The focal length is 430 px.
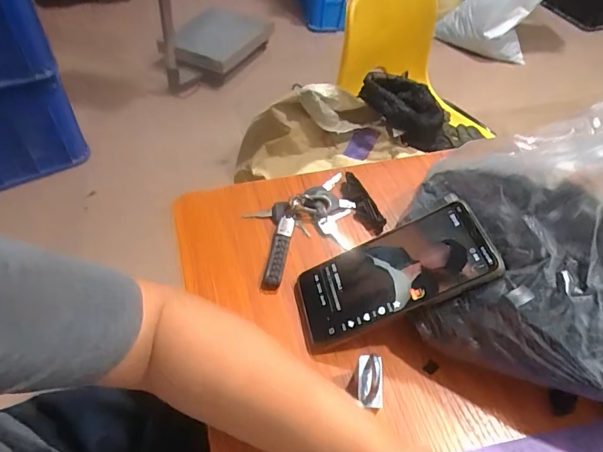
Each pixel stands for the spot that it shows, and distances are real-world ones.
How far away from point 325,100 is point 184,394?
66.6 cm

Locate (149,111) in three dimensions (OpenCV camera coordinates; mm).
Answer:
(-511, -387, 1451)

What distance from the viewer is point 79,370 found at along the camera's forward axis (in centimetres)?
25.9

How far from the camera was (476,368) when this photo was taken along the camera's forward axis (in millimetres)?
353

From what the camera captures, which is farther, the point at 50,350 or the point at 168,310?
the point at 168,310

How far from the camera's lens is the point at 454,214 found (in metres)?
0.372

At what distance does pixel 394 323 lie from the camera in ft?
1.161

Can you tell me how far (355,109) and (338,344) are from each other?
0.645 m

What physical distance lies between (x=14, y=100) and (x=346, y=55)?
0.845 metres

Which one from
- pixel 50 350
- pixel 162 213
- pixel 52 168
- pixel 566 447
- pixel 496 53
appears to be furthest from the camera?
pixel 496 53

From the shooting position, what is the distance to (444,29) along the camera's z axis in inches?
82.68

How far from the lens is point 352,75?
1.138 meters

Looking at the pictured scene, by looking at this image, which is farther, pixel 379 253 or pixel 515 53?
pixel 515 53

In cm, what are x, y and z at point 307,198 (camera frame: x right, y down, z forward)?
(0.6, -3.0, 47.0)

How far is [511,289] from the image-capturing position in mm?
326

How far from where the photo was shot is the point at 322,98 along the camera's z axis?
83.0 cm

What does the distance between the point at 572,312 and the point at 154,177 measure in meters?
1.526

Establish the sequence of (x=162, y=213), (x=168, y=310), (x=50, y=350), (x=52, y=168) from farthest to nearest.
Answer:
1. (x=162, y=213)
2. (x=52, y=168)
3. (x=168, y=310)
4. (x=50, y=350)

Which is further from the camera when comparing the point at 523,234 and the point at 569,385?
the point at 523,234

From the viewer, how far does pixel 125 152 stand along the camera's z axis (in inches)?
62.45

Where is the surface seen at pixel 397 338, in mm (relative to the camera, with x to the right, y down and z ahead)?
(81, 95, 364)

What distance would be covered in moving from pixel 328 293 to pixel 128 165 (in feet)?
4.675

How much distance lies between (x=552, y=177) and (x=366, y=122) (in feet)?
2.003
